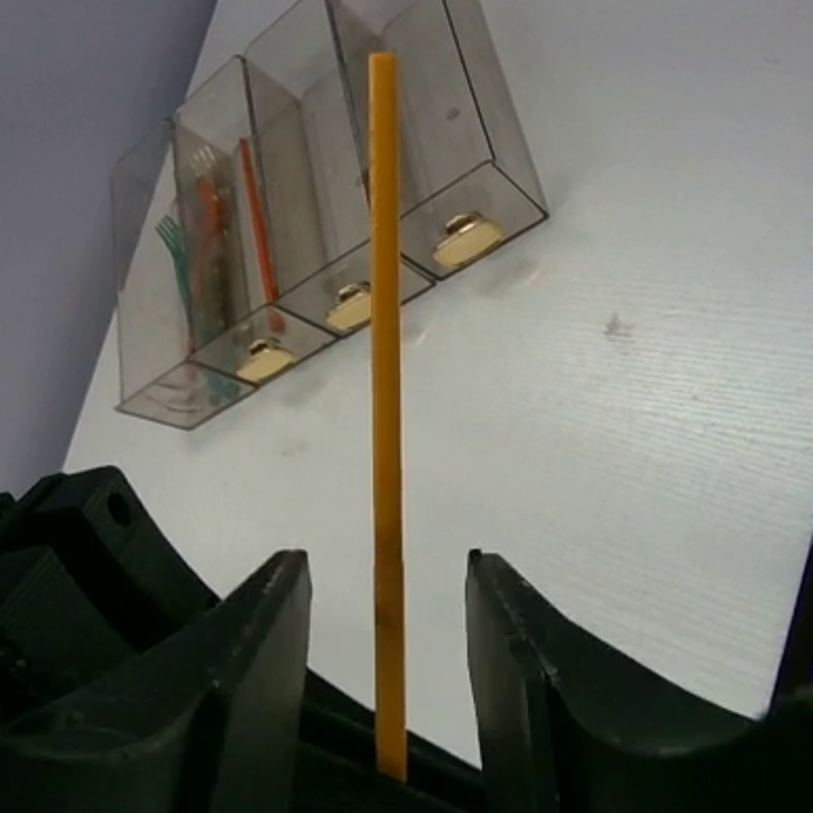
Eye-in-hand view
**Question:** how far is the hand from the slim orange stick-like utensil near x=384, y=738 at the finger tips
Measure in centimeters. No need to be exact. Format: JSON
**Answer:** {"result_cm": 5}

